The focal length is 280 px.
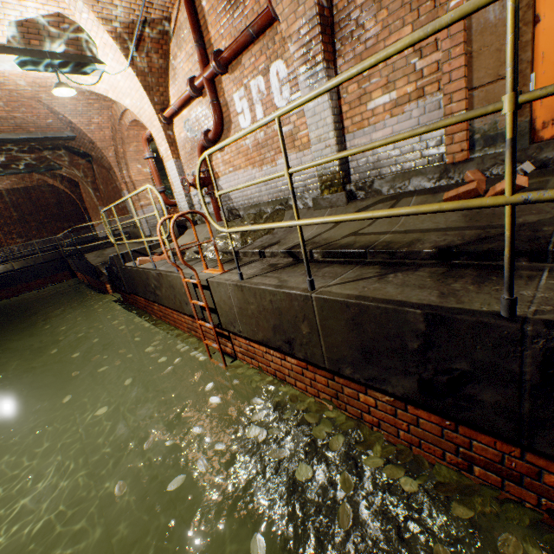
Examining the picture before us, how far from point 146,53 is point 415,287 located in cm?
741

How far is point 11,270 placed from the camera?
1508 centimetres

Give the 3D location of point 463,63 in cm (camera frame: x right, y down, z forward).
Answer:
(179, -205, 266)

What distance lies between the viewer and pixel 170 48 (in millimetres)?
6051

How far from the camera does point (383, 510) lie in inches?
102

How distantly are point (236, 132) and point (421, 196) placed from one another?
3884 mm

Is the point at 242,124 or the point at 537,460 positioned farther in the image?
the point at 242,124

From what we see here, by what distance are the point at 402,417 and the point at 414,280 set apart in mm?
1013

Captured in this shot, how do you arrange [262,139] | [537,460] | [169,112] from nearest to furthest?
1. [537,460]
2. [262,139]
3. [169,112]

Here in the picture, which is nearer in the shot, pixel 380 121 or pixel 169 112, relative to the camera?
pixel 380 121

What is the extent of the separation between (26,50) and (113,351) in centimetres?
1154

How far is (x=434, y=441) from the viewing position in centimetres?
189

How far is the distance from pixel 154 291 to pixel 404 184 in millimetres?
4588

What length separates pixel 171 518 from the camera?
5660 mm

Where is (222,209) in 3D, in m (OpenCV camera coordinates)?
(-0.54, -0.67, 2.79)

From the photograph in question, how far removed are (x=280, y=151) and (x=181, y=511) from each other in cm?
730

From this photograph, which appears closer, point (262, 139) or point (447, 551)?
point (447, 551)

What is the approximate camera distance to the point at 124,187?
11.0 metres

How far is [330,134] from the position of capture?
388 cm

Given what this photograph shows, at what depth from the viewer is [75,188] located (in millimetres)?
17297

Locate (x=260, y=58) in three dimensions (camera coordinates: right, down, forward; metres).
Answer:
(-0.27, -3.54, 4.49)

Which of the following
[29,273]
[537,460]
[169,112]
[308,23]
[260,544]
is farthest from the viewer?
[29,273]

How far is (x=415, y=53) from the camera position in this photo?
3029 mm
